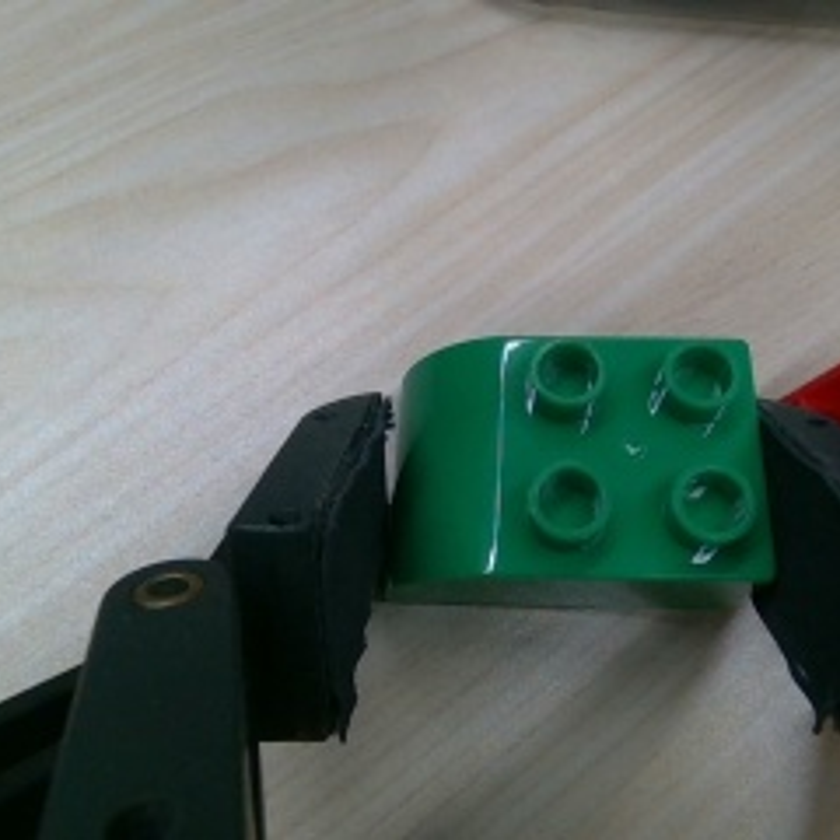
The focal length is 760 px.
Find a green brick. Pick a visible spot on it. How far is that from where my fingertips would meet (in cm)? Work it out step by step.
Where the fingertips would meet: at (561, 470), depth ≈ 11.4 cm
Green brick: at (582, 498), depth ≈ 8.0 cm
Forward = object depth − fingertip depth = 8.0 − 11.4 = -3.4 cm
Right of the fingertips ≈ -0.1 cm
Down from the fingertips ≈ 0.1 cm
Straight-line distance = √(forward² + right² + down²) = √((-3.4)² + (-0.1)² + 0.1²) = 3.4 cm
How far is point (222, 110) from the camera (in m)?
0.139
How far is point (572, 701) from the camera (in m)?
0.102
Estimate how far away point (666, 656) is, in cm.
10.5
